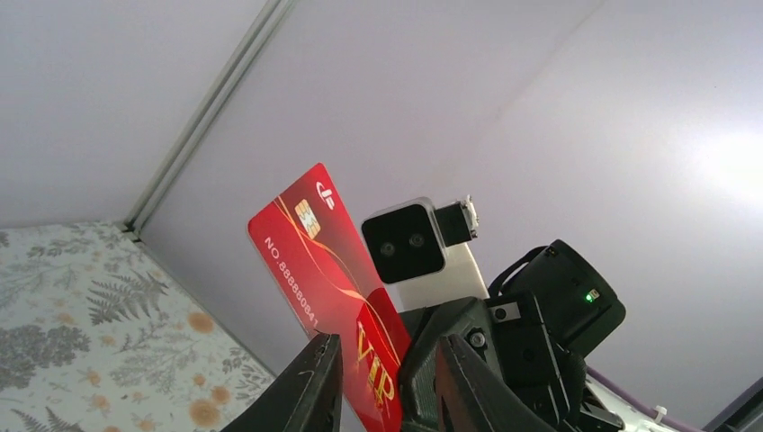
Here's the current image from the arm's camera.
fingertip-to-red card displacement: 2.5 cm left / 2.0 cm up / 2.5 cm forward
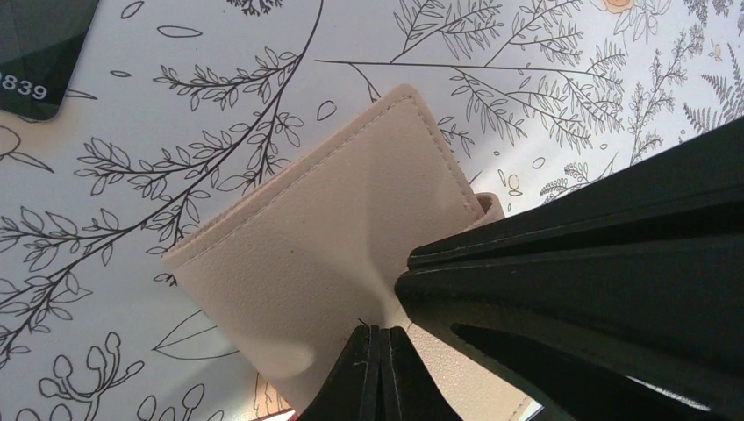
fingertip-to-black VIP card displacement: 6.7 cm left / 7.3 cm up / 1.1 cm forward
